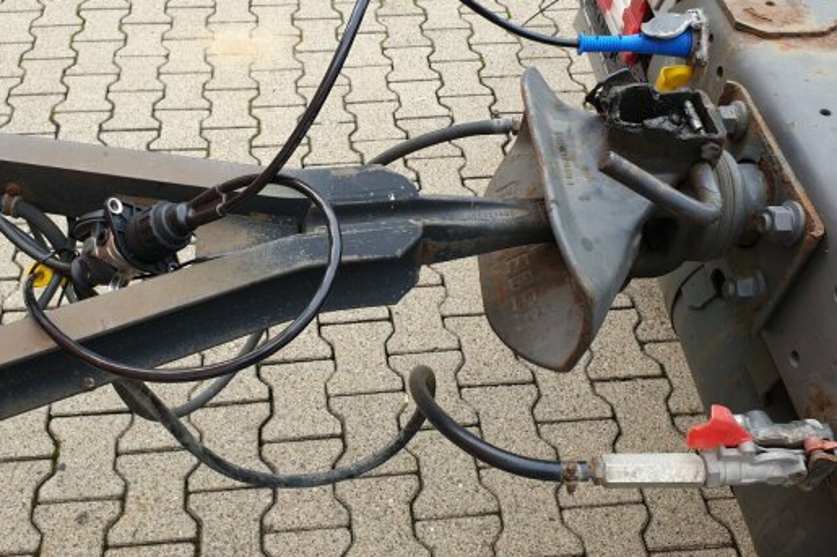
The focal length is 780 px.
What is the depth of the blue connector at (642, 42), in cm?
97.5
